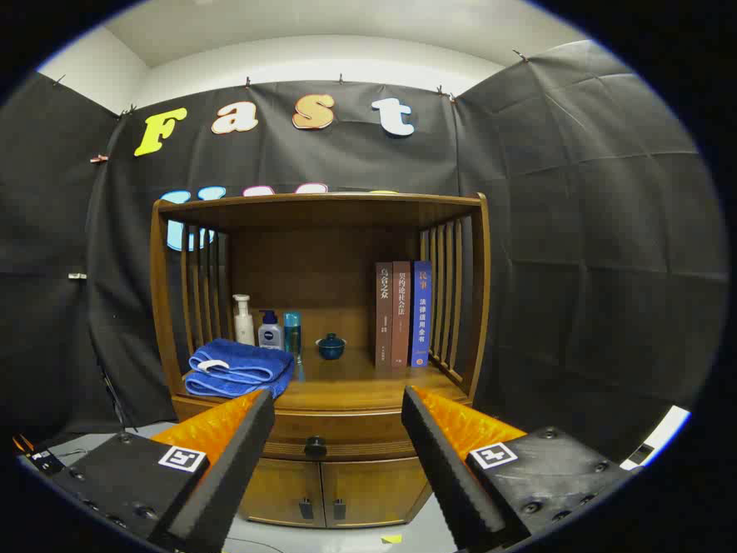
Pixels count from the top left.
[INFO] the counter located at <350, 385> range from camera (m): 0.491
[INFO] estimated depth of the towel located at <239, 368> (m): 0.414
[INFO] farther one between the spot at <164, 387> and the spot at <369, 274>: spot at <164, 387>
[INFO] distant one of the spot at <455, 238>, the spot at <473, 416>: spot at <455, 238>
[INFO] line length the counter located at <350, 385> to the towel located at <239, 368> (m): 0.214
